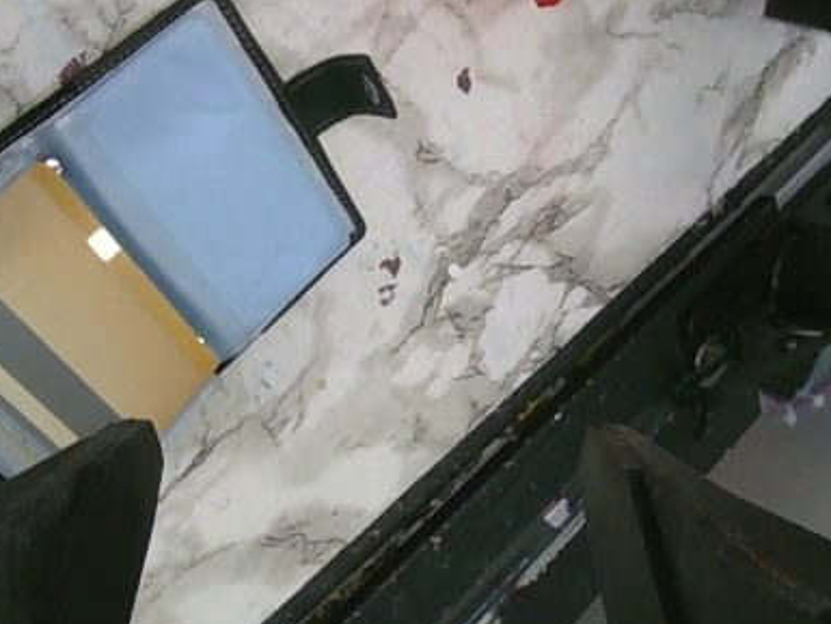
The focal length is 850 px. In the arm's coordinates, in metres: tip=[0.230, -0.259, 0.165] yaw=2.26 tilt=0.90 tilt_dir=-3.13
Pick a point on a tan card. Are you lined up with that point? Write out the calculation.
Tan card: at (65, 294)
Going straight down, the gripper lands at: (106, 322)
Gap right in the picture ≈ -0.011 m
Gap up in the picture ≈ 0.010 m
Picture right, in the arm's axes = (cos(yaw), sin(yaw)) = (cos(2.26), sin(2.26)) = (-0.636, 0.772)
Picture up, in the arm's axes = (-sin(yaw), cos(yaw)) = (-0.772, -0.636)
Move = gap right × picture right + gap up × picture up = -0.011 × (-0.636, 0.772) + 0.010 × (-0.772, -0.636) = (-0.001, -0.015) m
Goal = tip + move = (0.230, -0.259) + (-0.001, -0.015) = (0.229, -0.274) m
Distance to move = √((-0.001)² + (-0.015)²) = 0.015 m
Lined up (within 0.02 m)? 0.015 < 0.02, so yes
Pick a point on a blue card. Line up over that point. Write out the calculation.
Blue card: at (201, 165)
Going straight down, the gripper lands at: (106, 322)
Gap right in the picture ≈ 0.037 m
Gap up in the picture ≈ 0.045 m
Picture right, in the arm's axes = (cos(yaw), sin(yaw)) = (cos(2.26), sin(2.26)) = (-0.636, 0.772)
Picture up, in the arm's axes = (-sin(yaw), cos(yaw)) = (-0.772, -0.636)
Move = gap right × picture right + gap up × picture up = 0.037 × (-0.636, 0.772) + 0.045 × (-0.772, -0.636) = (-0.058, 0.000) m
Goal = tip + move = (0.230, -0.259) + (-0.058, 0.000) = (0.172, -0.259) m
Distance to move = √((-0.058)² + 0.000²) = 0.058 m
Lined up already (within 0.02 m)? 0.058 ≥ 0.02, so no
